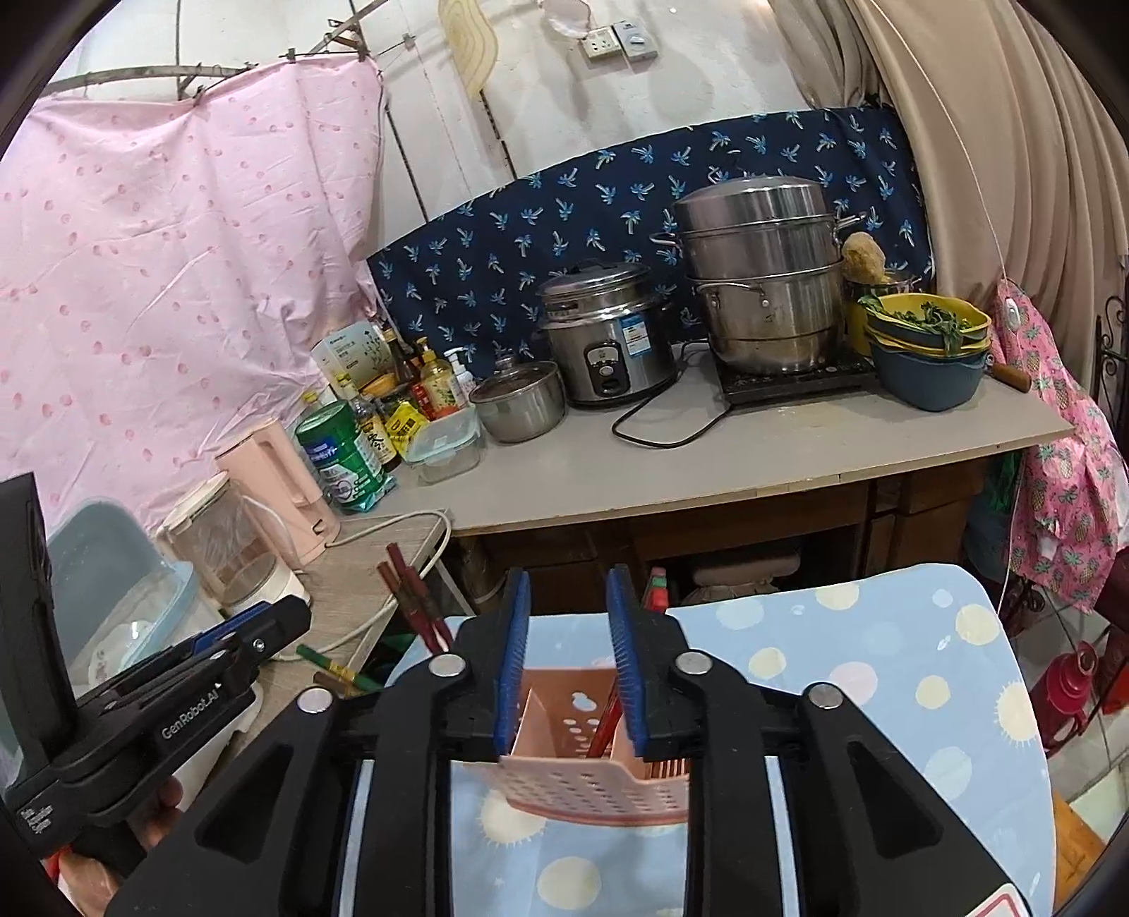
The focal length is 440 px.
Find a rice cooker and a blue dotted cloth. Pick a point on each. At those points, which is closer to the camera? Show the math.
Rice cooker: pixel (601, 323), depth: about 76.0 cm
Blue dotted cloth: pixel (915, 645), depth: about 28.3 cm
Compare the depths: 28.3 < 76.0
Closer to the camera: blue dotted cloth
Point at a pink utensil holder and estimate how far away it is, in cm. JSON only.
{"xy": [547, 778], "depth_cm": 21.9}
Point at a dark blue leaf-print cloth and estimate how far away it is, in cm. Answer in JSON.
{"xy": [464, 278], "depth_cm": 104.6}
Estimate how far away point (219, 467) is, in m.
0.55
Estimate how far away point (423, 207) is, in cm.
103.1
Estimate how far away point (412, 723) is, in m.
0.06
